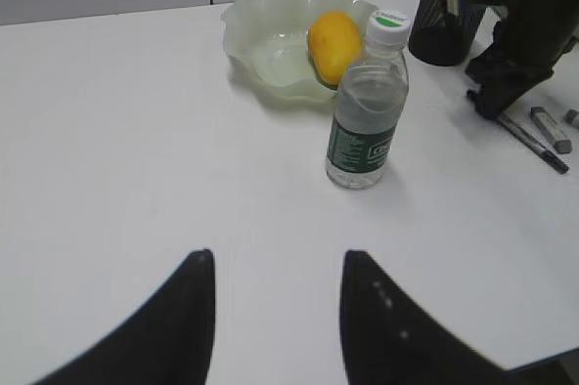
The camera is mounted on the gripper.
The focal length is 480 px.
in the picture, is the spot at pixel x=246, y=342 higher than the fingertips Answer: No.
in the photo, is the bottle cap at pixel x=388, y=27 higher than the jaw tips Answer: Yes.
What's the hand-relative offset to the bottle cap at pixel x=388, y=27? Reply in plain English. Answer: Looks like 8.5 cm to the right, 3.7 cm up and 26.6 cm forward.
